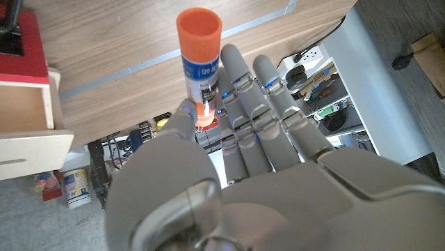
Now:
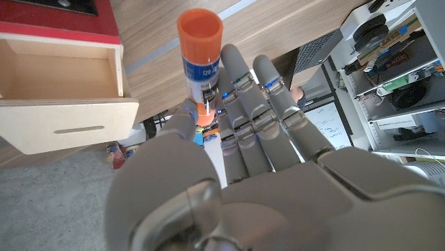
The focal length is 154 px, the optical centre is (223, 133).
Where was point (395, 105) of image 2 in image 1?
[327, 128]
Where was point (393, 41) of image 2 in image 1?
[321, 79]
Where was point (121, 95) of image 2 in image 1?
[51, 128]
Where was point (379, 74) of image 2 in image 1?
[315, 103]
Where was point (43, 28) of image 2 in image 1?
out of view
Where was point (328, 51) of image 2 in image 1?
hidden
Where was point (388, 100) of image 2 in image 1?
[322, 123]
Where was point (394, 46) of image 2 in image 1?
[322, 83]
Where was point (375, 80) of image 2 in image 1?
[313, 107]
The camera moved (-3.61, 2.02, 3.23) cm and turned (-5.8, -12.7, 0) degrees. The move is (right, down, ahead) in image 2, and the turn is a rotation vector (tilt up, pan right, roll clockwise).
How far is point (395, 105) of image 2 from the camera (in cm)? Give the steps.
Match in image 1: (327, 128)
Lens distortion: small
With the camera's turn undone = (327, 128) rotated by (5.8, 12.7, 0) degrees = (388, 109)
Disparity in x = 388 - 395 = -7 px, too small to triangulate
Depth ≈ 163.4 cm
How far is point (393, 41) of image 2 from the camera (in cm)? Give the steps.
Match in image 1: (321, 79)
Lens distortion: small, but non-square pixels can throw off triangulation
Depth ≈ 119.6 cm
